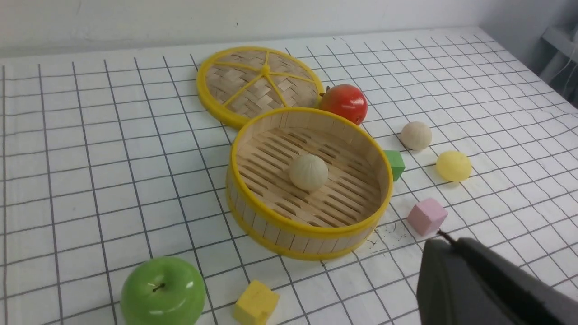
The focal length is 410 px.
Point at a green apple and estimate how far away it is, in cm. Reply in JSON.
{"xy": [163, 288], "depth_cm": 38.1}
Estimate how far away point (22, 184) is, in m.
0.496
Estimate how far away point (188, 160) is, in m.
0.576
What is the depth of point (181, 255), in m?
0.477
